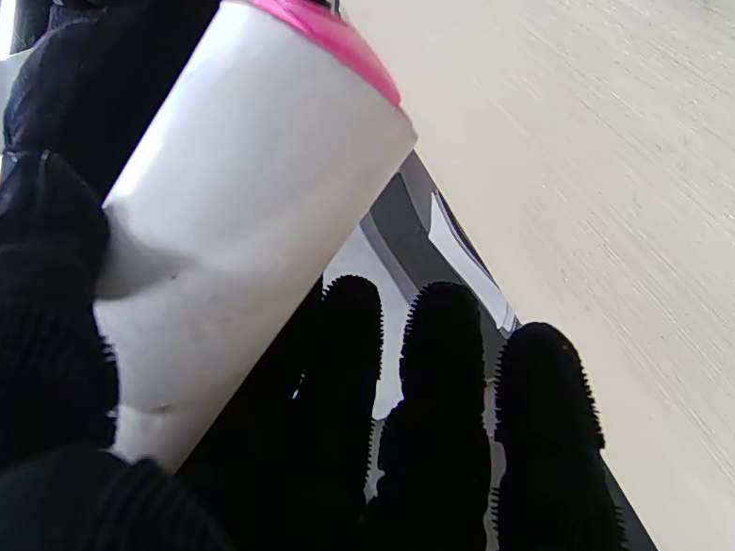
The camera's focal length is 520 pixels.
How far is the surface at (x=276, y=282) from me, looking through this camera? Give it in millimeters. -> around 99 mm
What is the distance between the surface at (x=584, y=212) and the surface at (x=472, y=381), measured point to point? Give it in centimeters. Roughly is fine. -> around 29 cm
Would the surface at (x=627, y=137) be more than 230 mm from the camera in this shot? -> yes
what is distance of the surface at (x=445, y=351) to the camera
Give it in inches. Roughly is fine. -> around 5 in
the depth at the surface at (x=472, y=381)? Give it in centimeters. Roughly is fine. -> around 12 cm
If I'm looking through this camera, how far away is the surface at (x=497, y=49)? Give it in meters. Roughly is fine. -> around 0.42 m
